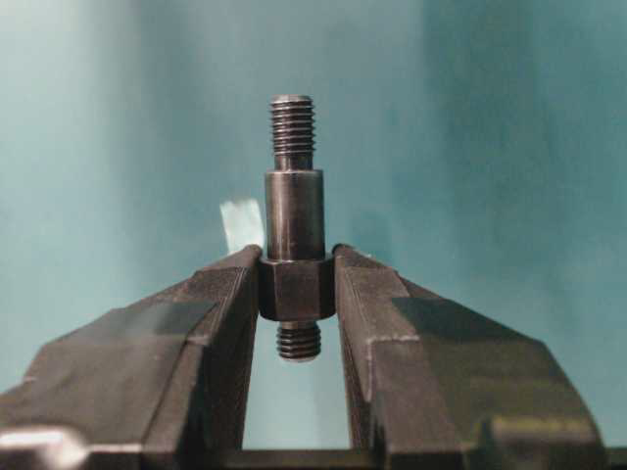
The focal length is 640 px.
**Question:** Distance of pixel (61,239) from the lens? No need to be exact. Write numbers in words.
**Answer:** nineteen centimetres

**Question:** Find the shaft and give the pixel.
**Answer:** (295,210)

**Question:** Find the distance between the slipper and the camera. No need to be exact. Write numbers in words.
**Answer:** not in this picture

